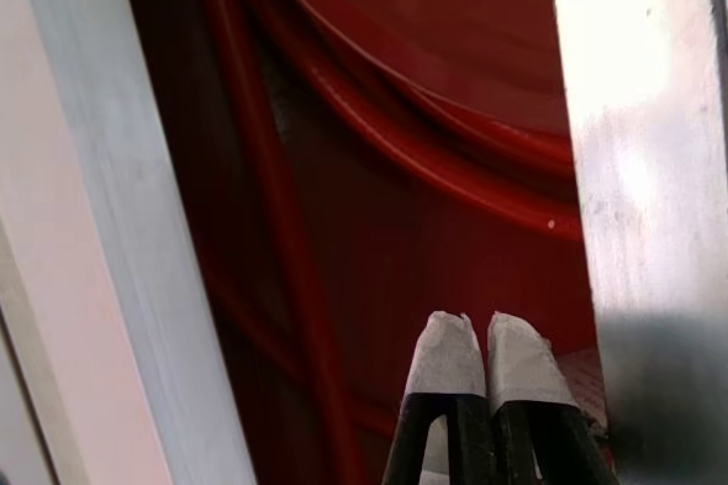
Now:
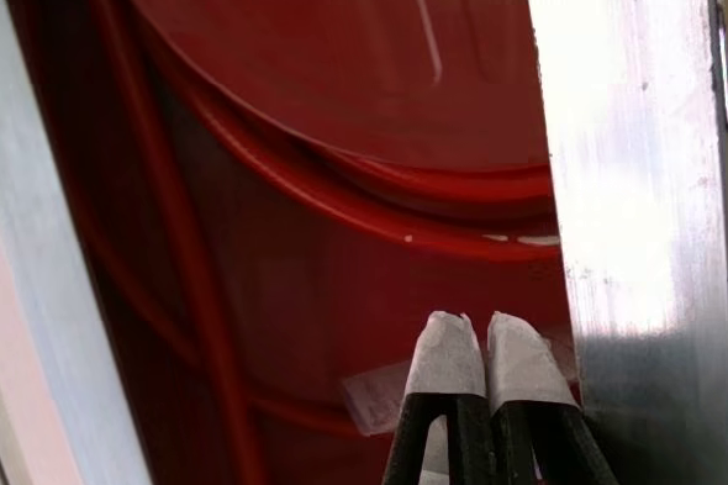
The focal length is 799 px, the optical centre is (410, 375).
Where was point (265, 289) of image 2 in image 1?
[363, 286]
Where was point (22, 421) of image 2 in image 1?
[86, 437]
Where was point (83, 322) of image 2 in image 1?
[189, 319]
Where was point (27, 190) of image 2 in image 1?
[128, 158]
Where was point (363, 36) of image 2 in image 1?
out of view
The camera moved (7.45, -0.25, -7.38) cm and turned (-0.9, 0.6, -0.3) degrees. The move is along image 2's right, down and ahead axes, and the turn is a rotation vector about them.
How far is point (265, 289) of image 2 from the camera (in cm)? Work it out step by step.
Same point in image 1: (363, 286)
Lens distortion: small
Without the rotation = (363, 286) rotated by (0.9, -0.6, 0.3) degrees = (355, 273)
Disparity in x = 355 − 265 = 90 px
Pixels from centre = 355 − 410 = -55 px
Depth = (focal length × move right − pixels from centre × move ahead) / disparity = (799 × 7.45 − (-55) × (-7.38)) / 90 = (5952.55 − 405.9) / 90 = 5546.65 / 90 = 61.6 cm
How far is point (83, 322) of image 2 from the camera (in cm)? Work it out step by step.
Same point in image 1: (189, 319)
Lens distortion: small
Without the rotation = (189, 319) rotated by (0.9, -0.6, 0.3) degrees = (180, 305)
Disparity in x = 180 − 83 = 97 px
Pixels from centre = 180 − 410 = -230 px
Depth = (focal length × move right − pixels from centre × move ahead) / disparity = (799 × 7.45 − (-230) × (-7.38)) / 97 = (5952.55 − 1697.4) / 97 = 4255.15 / 97 = 43.9 cm
